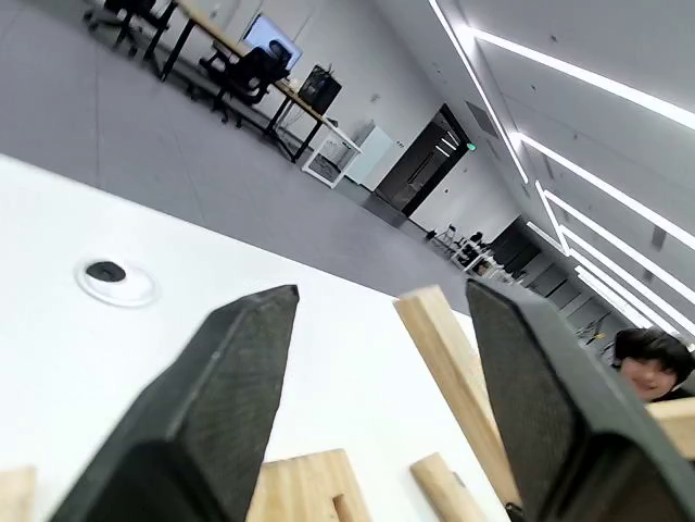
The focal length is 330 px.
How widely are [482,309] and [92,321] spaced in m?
0.294

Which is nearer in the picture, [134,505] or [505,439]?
[134,505]

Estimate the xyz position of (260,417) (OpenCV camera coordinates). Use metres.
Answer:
(-0.023, 0.032, 0.076)

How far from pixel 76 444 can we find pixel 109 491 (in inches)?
8.30

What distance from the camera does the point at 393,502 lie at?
1.106ft

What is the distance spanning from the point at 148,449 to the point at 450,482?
1.398 ft

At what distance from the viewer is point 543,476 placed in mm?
61

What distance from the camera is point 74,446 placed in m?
0.190

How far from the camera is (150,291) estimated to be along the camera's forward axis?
316mm

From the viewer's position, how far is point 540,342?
6.1cm

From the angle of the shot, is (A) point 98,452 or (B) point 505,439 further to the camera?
(B) point 505,439

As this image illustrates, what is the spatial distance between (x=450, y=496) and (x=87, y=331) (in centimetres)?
39.1

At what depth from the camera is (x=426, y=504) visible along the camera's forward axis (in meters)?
0.368

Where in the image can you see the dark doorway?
(426, 166)

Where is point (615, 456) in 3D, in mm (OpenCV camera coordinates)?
(38, 26, 49)

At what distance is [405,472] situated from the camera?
0.389 m

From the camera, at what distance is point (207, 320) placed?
0.068 m
